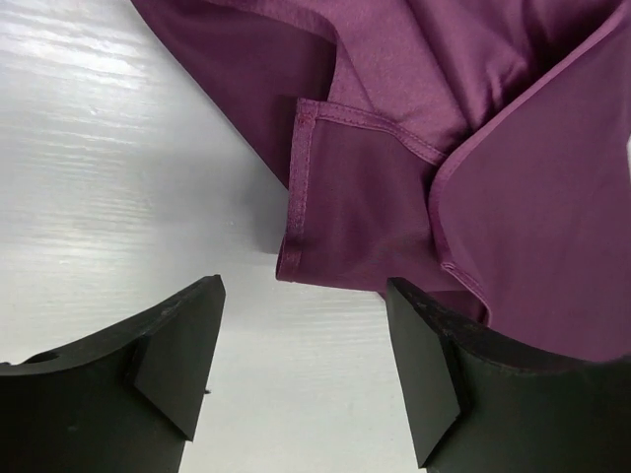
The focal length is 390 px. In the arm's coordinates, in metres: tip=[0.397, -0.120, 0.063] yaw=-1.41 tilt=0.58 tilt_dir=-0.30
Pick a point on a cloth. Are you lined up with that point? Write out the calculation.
Cloth: at (444, 138)
Spot straight below the gripper: (290, 261)
Gap right in the image ≈ 0.088 m
Gap up in the image ≈ 0.047 m
Image right, in the arm's axes = (cos(yaw), sin(yaw)) = (cos(-1.41), sin(-1.41)) = (0.160, -0.987)
Image up, in the arm's axes = (-sin(yaw), cos(yaw)) = (0.987, 0.160)
Move = gap right · image right + gap up · image up = 0.088 · (0.160, -0.987) + 0.047 · (0.987, 0.160) = (0.060, -0.079) m
Target = tip + move = (0.397, -0.120) + (0.060, -0.079) = (0.457, -0.199) m
Distance to move = √(0.060² + (-0.079)²) = 0.099 m
Lined up (within 0.02 m)? 0.099 ≥ 0.02, so no
